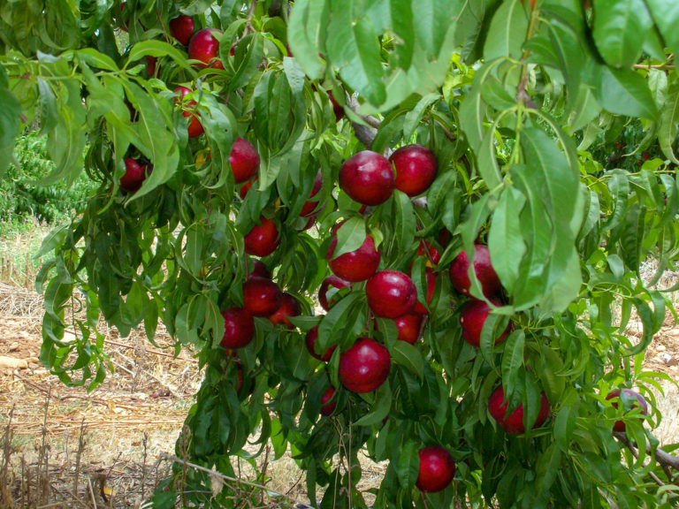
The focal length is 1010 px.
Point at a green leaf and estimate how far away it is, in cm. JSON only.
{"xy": [507, 238], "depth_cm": 98.4}
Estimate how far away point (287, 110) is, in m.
1.429
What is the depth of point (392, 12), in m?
0.969
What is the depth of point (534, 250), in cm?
97.4
